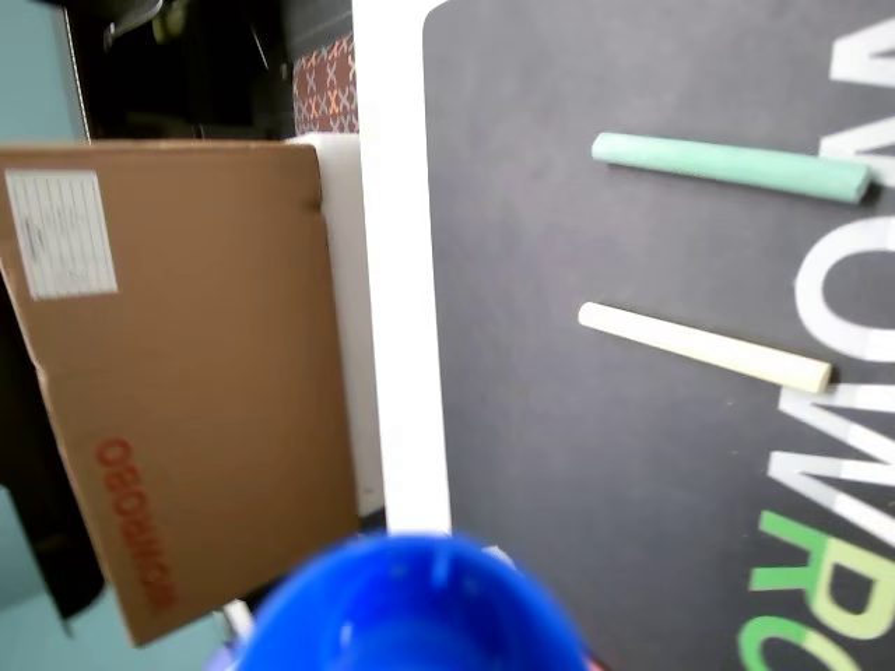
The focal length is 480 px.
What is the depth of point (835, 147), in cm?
12.8
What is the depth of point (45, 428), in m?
0.362
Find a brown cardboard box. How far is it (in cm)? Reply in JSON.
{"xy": [165, 266], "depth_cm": 35.7}
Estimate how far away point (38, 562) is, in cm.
37.7
